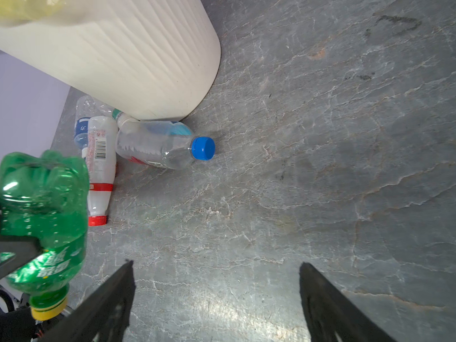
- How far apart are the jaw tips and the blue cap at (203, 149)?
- 6.9 in
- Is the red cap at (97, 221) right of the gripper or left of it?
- left
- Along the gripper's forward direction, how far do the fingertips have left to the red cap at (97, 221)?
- 8.8 in
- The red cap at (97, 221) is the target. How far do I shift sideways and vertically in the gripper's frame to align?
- left by 8.8 in and down by 6.6 in
